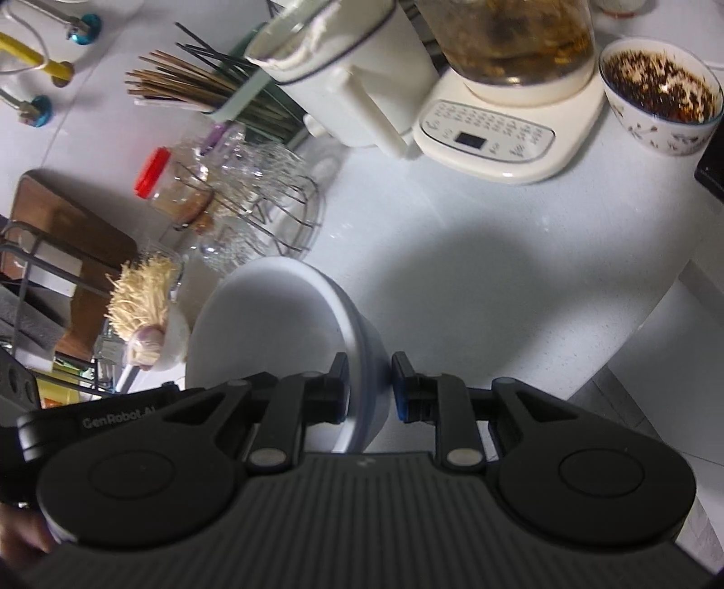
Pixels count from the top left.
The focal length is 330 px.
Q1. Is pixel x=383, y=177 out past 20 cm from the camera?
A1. yes

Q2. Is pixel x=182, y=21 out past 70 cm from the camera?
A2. no

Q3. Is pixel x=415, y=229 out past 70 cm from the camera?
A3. no

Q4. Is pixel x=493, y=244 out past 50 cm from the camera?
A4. no

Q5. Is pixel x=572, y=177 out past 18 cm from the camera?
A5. yes

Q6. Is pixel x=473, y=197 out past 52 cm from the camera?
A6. no

